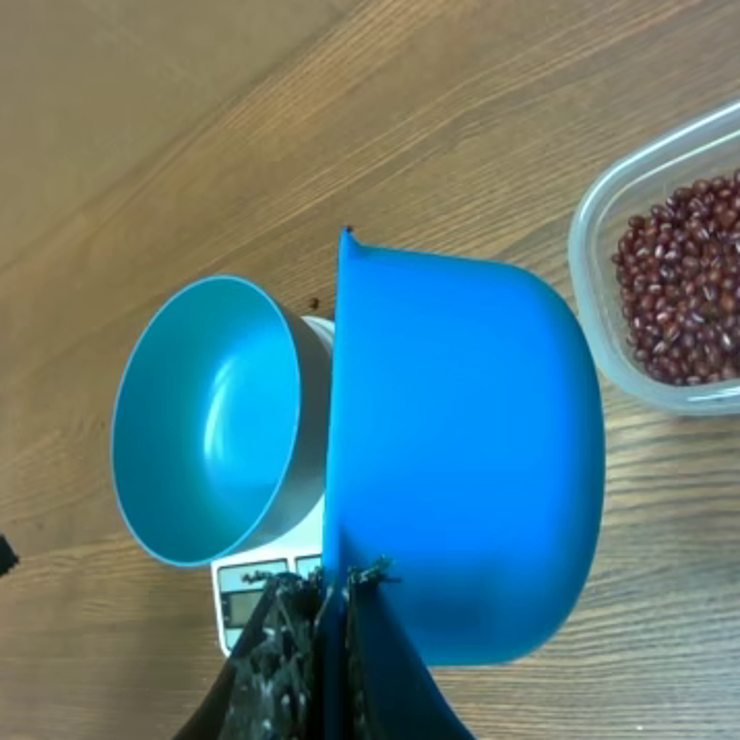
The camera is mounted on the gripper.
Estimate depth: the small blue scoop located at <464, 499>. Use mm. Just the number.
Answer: 97
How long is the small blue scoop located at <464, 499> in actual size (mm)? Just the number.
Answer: 67
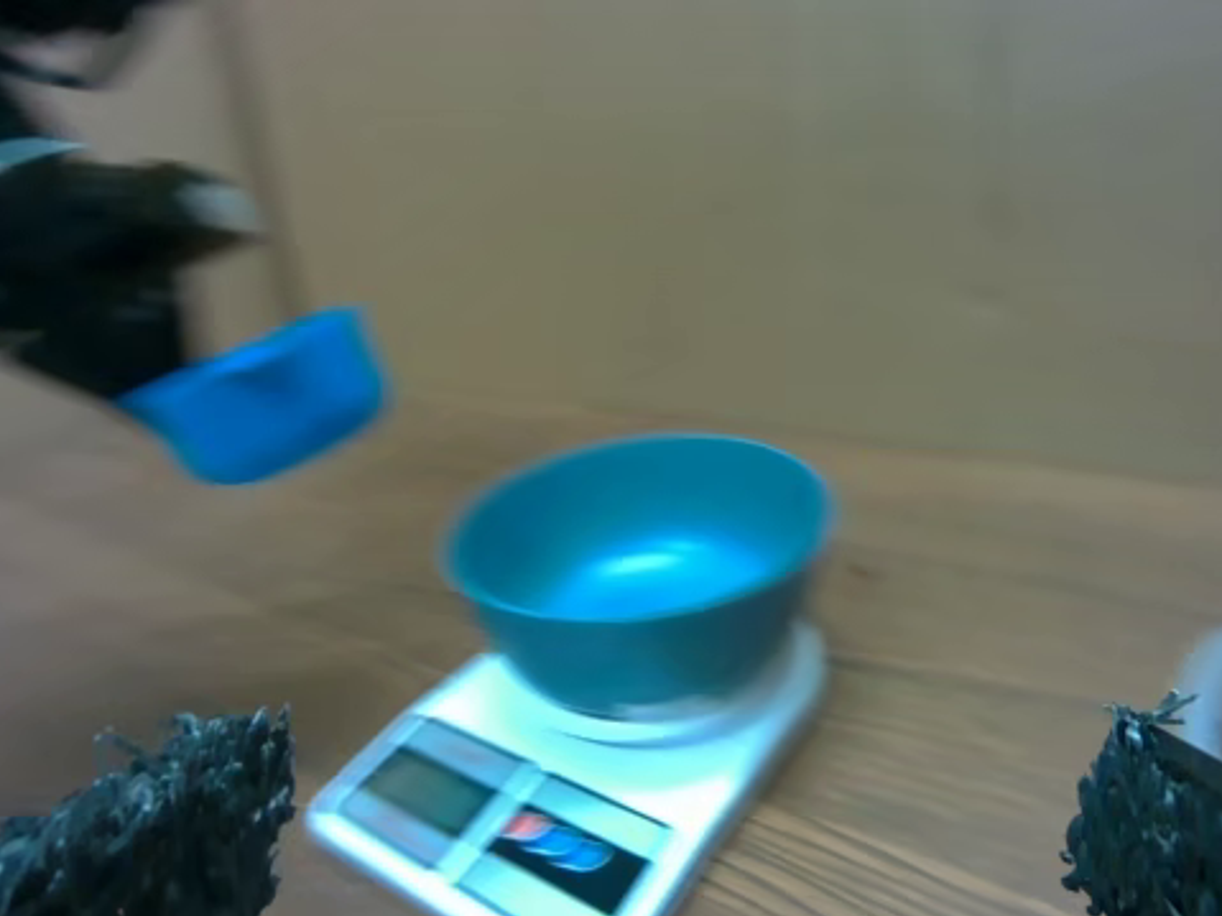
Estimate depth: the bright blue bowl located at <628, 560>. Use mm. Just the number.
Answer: 435
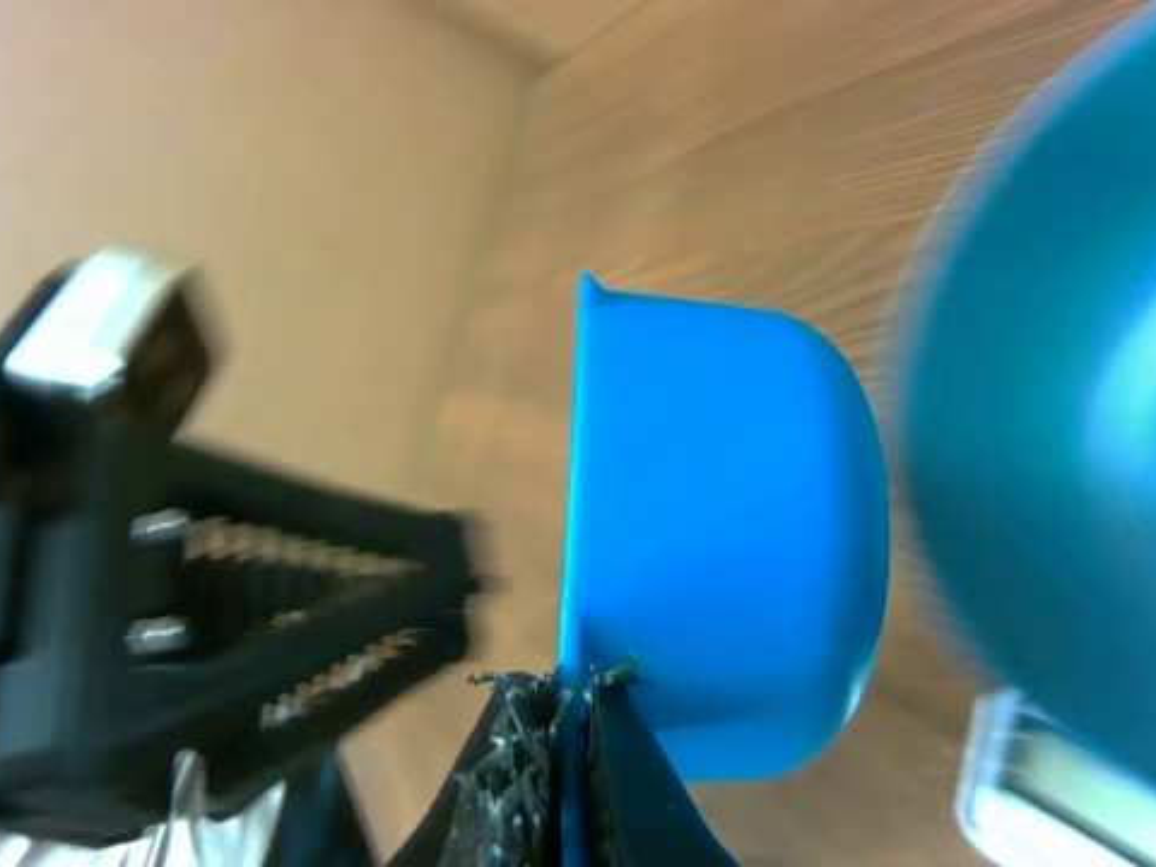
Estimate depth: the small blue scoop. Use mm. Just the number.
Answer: 96
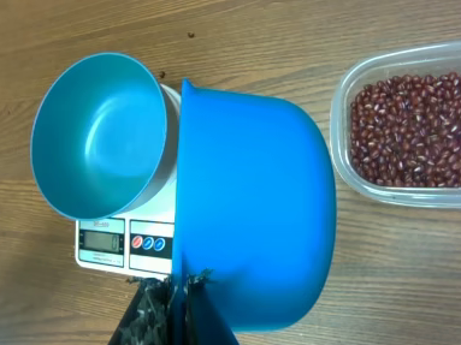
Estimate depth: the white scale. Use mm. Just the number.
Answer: 441
